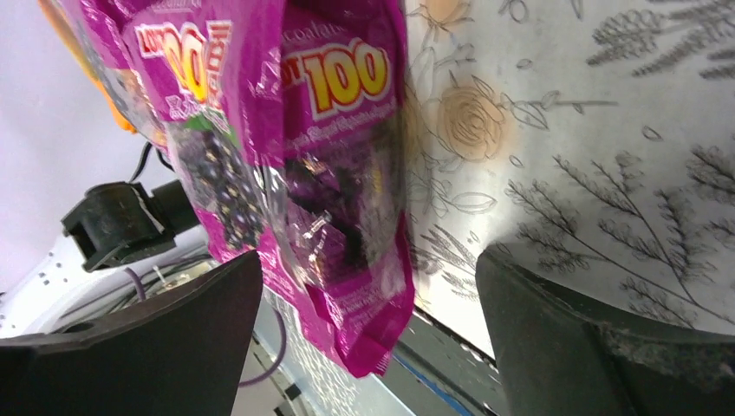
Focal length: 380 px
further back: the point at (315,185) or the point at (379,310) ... the point at (379,310)
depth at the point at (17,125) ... 567 mm
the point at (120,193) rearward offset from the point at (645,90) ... 319 mm
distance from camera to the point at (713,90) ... 75 mm
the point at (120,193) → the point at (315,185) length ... 377 mm
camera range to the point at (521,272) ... 115 mm
